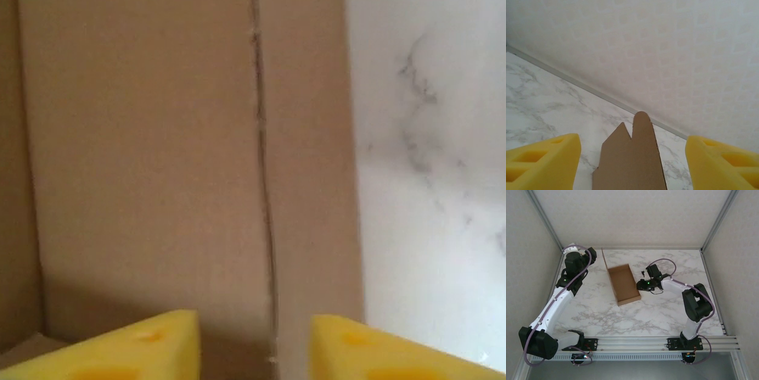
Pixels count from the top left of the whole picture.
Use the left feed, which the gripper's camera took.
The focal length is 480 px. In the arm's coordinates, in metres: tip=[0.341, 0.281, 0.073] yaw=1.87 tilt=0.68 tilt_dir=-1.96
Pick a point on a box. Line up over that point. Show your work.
Box: at (142, 99)
Going straight down, the gripper lands at: (357, 269)
Offset right in the picture: about -0.074 m
Offset up in the picture: about 0.053 m
Picture right, in the arm's axes = (cos(yaw), sin(yaw)) = (cos(1.87), sin(1.87)) = (-0.295, 0.956)
Picture up, in the arm's axes = (-sin(yaw), cos(yaw)) = (-0.956, -0.295)
Move = offset right * picture right + offset up * picture up = -0.074 * (-0.295, 0.956) + 0.053 * (-0.956, -0.295) = (-0.029, -0.086) m
New position = tip + move = (0.341, 0.281) + (-0.029, -0.086) = (0.312, 0.195) m
Length of the move = sqrt((-0.029)^2 + (-0.086)^2) = 0.091 m
Lined up before moving (within 0.02 m)? 0.091 >= 0.02, so no
